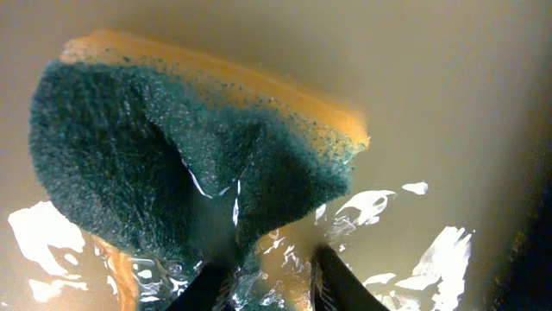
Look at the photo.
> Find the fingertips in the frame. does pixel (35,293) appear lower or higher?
lower
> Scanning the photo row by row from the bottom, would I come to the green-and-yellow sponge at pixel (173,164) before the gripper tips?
no
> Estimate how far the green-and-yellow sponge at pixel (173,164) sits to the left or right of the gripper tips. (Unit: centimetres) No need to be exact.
left by 3 centimetres
